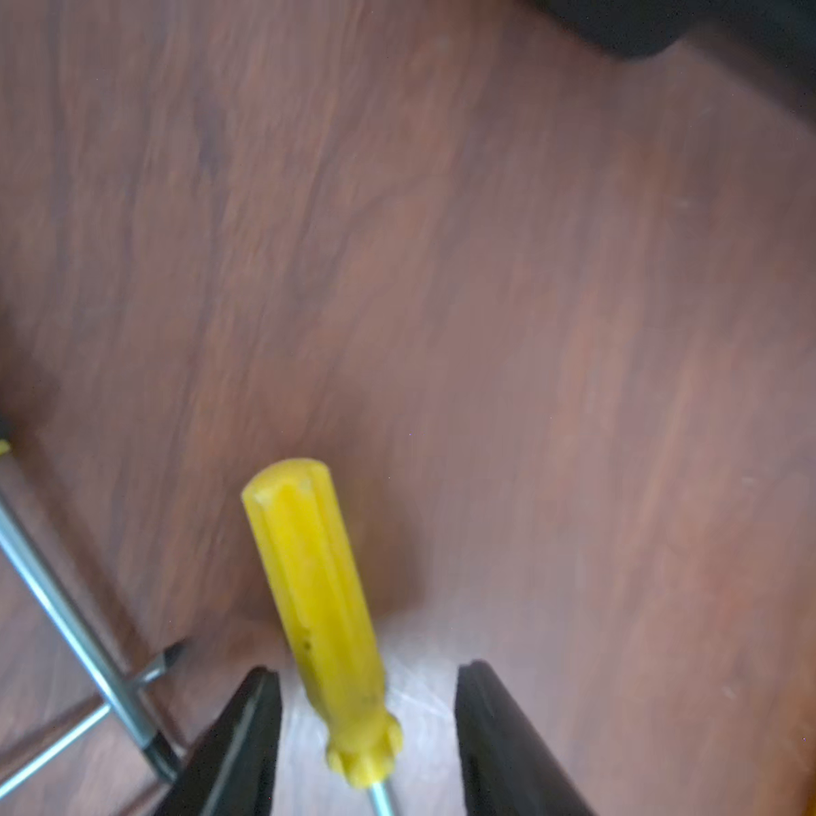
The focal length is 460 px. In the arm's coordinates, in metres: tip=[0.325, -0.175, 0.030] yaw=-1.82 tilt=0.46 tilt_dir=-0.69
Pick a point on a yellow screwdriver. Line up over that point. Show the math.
Yellow screwdriver: at (324, 607)
Going straight down, the gripper lands at: (371, 672)
Error right in the picture ~ -0.010 m
Error up in the picture ~ 0.015 m
Picture right, in the arm's axes = (cos(yaw), sin(yaw)) = (cos(-1.82), sin(-1.82)) = (-0.247, -0.969)
Picture up, in the arm's axes = (-sin(yaw), cos(yaw)) = (0.969, -0.247)
Move = error right * picture right + error up * picture up = -0.010 * (-0.247, -0.969) + 0.015 * (0.969, -0.247) = (0.017, 0.006) m
Target = tip + move = (0.325, -0.175) + (0.017, 0.006) = (0.342, -0.169) m
Length of the move = sqrt(0.017**2 + 0.006**2) = 0.018 m
Lined up before the move (within 0.02 m)? 0.018 < 0.02, so yes
